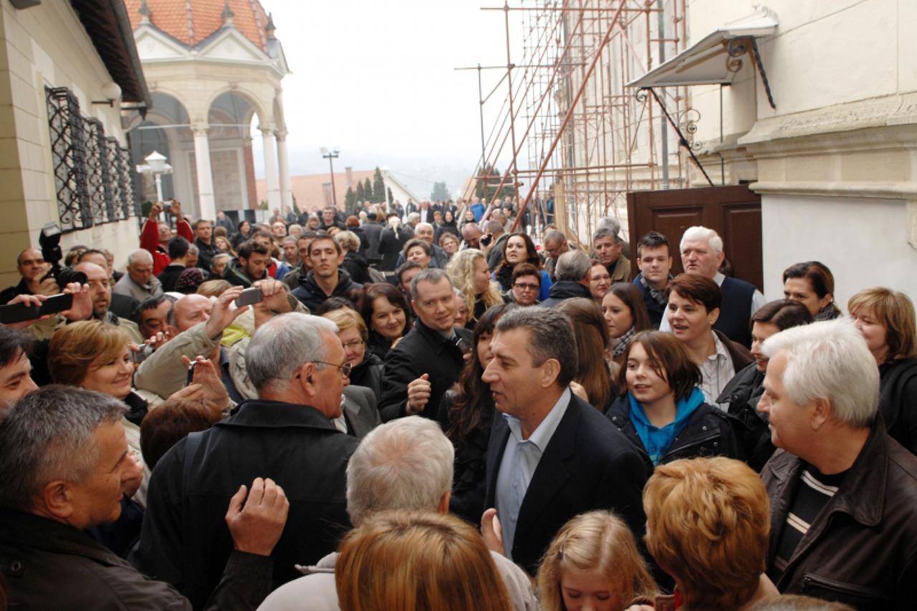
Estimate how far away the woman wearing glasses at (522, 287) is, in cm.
627.0
